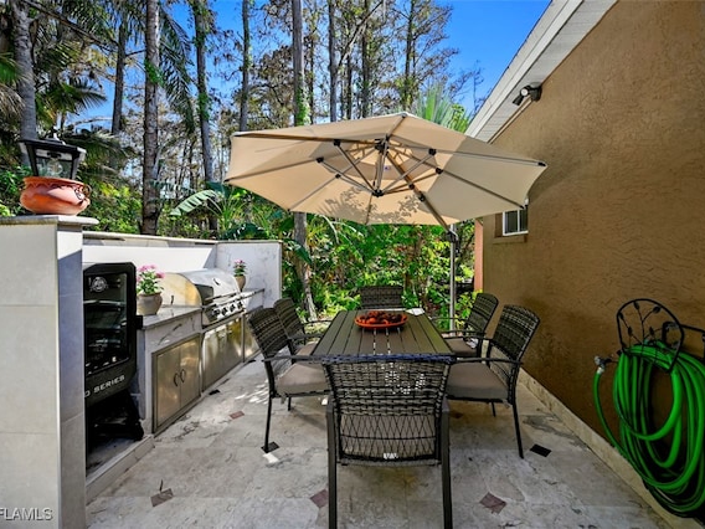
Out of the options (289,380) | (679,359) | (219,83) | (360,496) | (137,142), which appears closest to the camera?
(679,359)

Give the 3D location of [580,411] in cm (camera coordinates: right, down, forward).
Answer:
(196, 126, 277)

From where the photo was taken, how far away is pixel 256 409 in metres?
3.35

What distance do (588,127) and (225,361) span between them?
14.7ft

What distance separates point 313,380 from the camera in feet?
8.71

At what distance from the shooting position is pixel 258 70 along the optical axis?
1231cm

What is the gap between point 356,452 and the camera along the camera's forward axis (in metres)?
1.87

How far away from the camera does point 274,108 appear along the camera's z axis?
1334cm

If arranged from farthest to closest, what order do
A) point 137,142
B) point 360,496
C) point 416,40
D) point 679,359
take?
point 137,142
point 416,40
point 360,496
point 679,359

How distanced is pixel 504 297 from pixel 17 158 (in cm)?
1272

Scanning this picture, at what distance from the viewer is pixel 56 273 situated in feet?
5.73

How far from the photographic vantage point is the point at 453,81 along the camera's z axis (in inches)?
445

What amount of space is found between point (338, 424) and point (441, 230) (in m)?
5.69

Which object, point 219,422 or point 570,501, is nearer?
point 570,501

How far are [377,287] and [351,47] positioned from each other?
331 inches

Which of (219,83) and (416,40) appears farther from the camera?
(219,83)

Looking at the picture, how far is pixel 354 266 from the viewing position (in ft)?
25.2

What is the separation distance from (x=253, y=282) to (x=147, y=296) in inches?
94.4

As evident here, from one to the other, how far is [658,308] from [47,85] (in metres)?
15.1

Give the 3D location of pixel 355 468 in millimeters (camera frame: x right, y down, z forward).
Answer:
(28, 1485, 2406)

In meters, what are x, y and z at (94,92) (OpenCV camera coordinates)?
(-9.22, -6.18, 12.20)

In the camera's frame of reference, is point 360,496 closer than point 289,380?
Yes

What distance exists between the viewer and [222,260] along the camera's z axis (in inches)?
209
